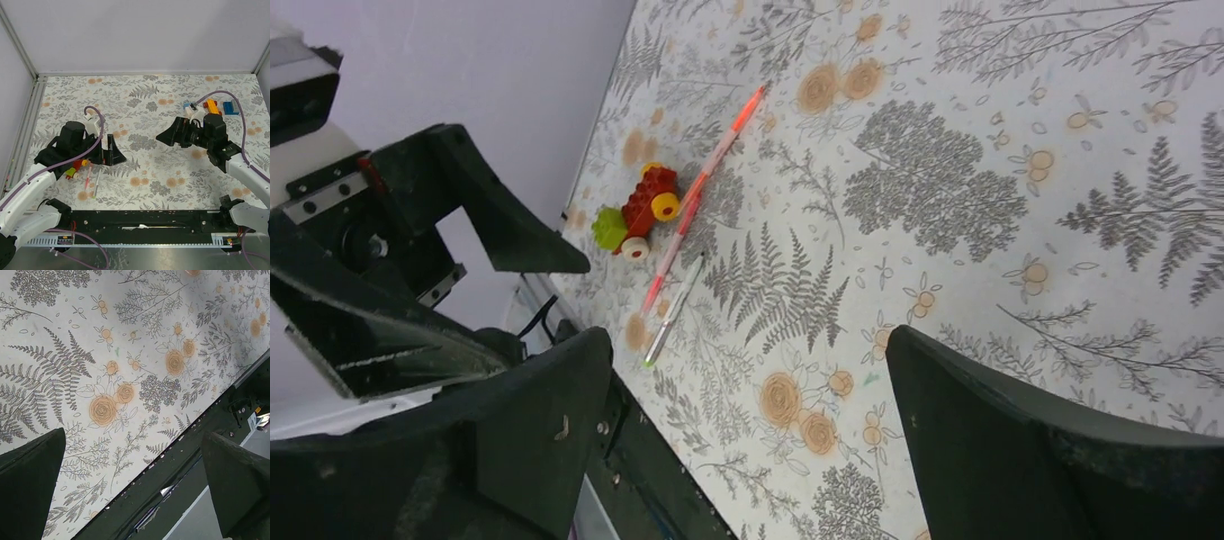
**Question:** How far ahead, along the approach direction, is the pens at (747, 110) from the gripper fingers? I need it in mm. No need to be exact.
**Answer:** 302 millimetres

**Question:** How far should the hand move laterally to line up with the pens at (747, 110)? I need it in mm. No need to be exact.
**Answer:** left: 3 millimetres

